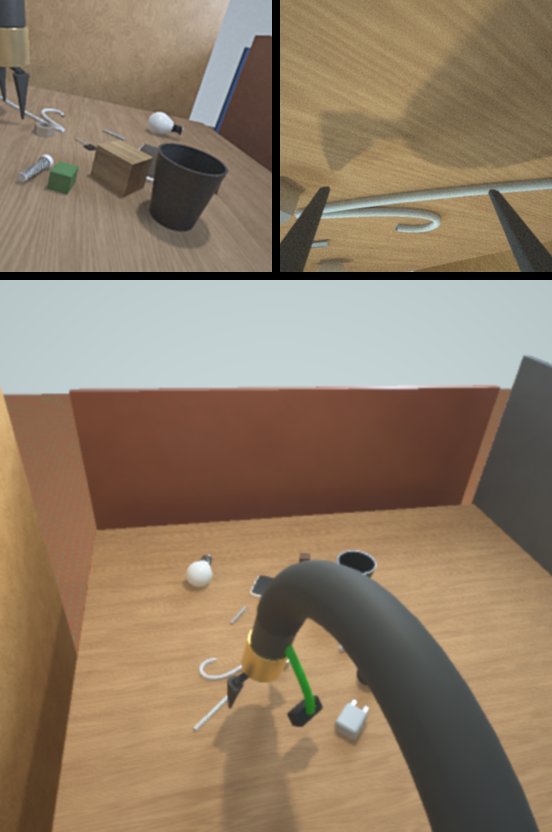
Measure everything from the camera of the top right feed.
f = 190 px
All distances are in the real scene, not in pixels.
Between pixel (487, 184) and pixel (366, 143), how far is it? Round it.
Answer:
Measured in 3D, the distance from pixel (366, 143) to pixel (487, 184) is 0.09m.
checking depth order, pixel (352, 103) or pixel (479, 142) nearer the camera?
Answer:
Between pixel (352, 103) and pixel (479, 142), the lens is nearest to pixel (352, 103).
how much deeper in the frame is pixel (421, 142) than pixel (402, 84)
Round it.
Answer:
Compared with pixel (402, 84), pixel (421, 142) is farther from the lens by 0.03m.
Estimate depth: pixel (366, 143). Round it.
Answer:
The distance between the camera and pixel (366, 143) comes out to 0.09m.
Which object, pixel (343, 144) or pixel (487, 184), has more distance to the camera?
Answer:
Of the two, pixel (343, 144) and pixel (487, 184), the farther is pixel (487, 184).
